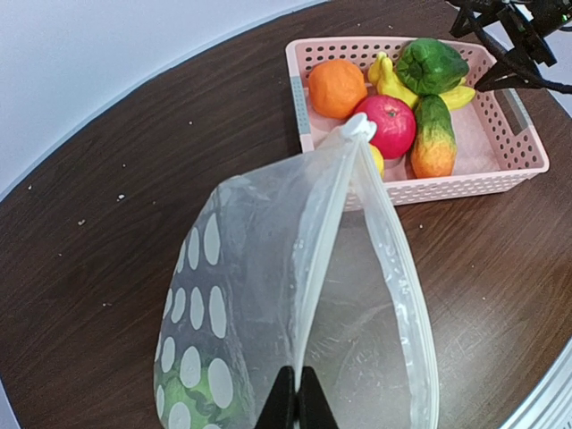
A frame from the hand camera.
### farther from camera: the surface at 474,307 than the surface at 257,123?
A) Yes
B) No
B

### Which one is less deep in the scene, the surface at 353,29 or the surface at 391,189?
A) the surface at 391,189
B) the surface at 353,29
A

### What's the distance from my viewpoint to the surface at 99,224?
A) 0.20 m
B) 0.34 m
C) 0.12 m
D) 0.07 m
B

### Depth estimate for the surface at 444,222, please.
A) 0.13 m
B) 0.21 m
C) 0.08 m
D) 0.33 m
D

